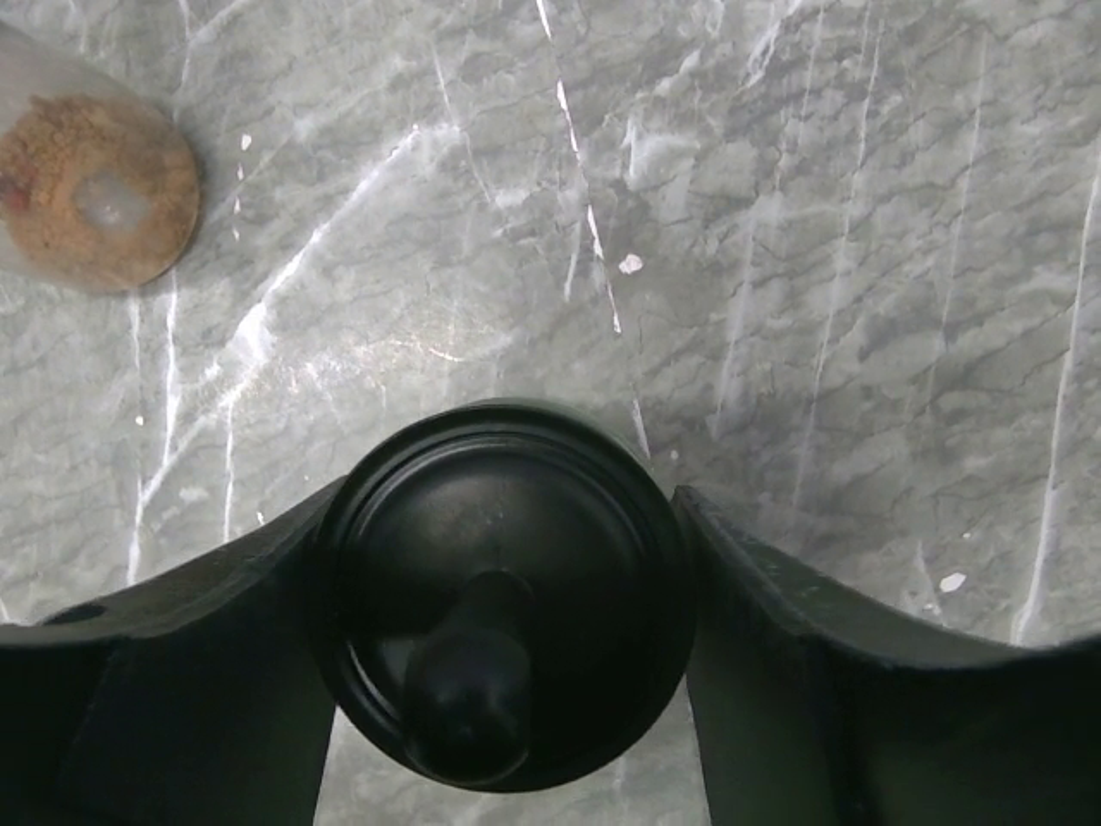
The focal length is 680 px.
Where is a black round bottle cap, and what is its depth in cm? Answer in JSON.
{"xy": [506, 610], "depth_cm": 9.3}
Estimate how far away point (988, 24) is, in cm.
20.6
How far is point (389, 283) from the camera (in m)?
0.212
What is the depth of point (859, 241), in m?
0.209
